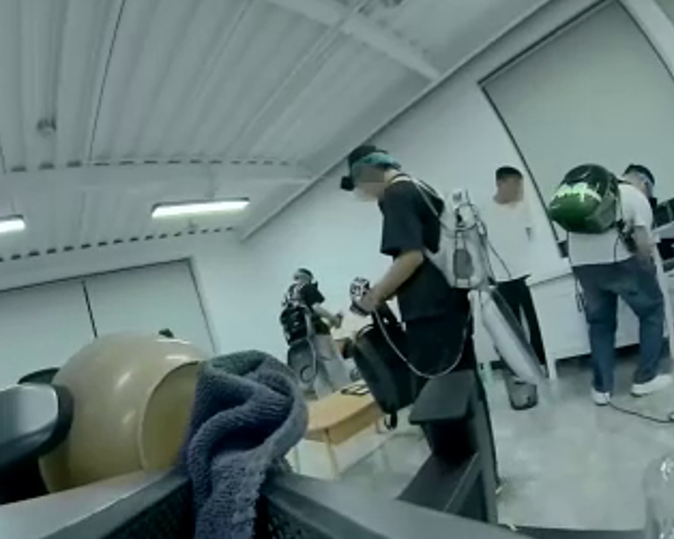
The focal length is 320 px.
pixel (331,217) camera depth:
4.14 m
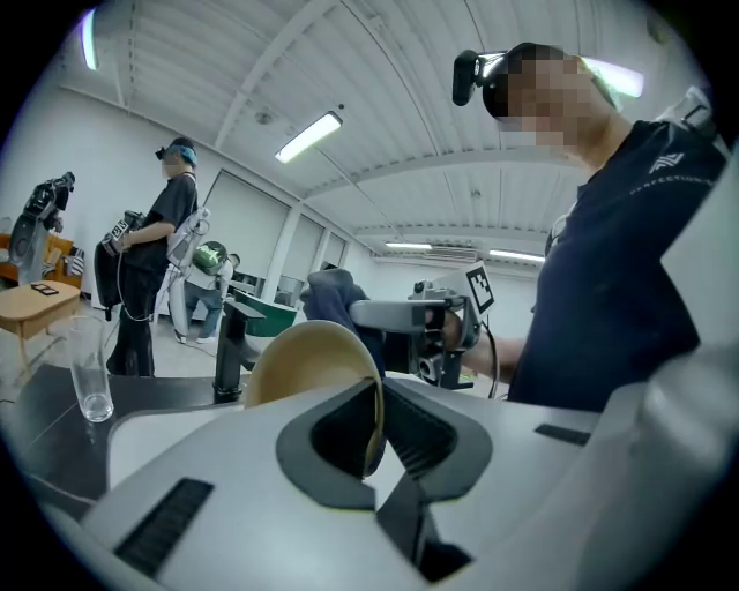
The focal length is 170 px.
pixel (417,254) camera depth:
4.62 m
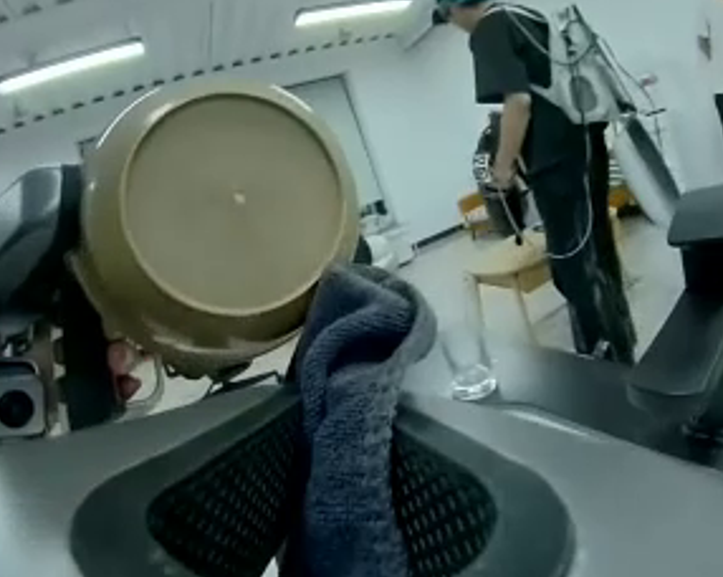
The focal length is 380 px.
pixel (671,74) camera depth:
2.14 m
